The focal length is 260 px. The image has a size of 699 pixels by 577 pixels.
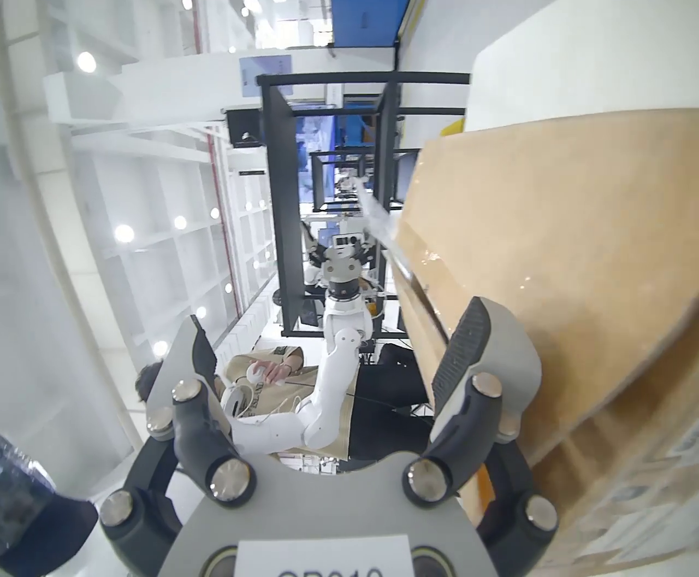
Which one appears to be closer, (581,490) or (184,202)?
(581,490)

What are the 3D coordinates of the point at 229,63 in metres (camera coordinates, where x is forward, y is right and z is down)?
(2.968, -1.298, -2.753)

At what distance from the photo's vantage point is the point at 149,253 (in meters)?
3.695

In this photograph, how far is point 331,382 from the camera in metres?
0.539

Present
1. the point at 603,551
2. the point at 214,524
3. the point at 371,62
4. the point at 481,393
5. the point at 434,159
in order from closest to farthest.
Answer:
1. the point at 214,524
2. the point at 481,393
3. the point at 603,551
4. the point at 434,159
5. the point at 371,62

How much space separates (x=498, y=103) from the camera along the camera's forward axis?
1.352ft

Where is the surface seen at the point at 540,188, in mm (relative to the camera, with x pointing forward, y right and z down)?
(109, 88, -46)

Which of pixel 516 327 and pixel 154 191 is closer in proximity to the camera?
pixel 516 327

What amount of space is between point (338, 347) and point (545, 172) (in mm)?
456

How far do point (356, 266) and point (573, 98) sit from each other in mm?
361

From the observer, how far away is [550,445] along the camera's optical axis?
0.085m

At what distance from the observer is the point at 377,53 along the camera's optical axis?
319.0 centimetres

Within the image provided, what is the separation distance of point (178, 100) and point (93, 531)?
4170 mm

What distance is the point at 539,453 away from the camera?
87mm

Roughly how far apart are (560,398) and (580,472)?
0.033m

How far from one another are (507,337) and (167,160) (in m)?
5.123

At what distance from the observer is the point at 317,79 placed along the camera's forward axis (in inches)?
26.50

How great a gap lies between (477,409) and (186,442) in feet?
0.246

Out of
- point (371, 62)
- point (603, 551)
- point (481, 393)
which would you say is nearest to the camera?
point (481, 393)

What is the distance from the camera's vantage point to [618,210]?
75mm

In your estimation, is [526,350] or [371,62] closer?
[526,350]

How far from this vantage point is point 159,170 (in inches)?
150.06

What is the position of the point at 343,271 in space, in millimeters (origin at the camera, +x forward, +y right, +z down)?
(482, 8, -34)
